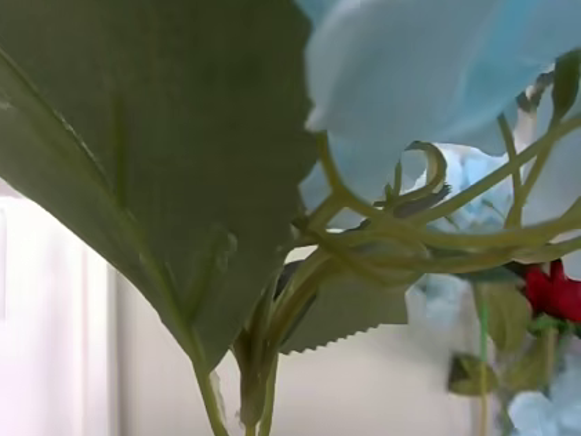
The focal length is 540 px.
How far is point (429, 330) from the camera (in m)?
0.421
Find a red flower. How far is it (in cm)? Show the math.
Pixel: (554, 293)
Opposite edges: (552, 262), (552, 315)
Size in the image = 315 - 262 = 53 px
Real size ≈ 4.0 cm
Distance = focal length · real size / size in the image = 540 · 4.0 / 53 = 40.8 cm
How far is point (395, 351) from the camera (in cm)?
41.1
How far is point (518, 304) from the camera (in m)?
0.407
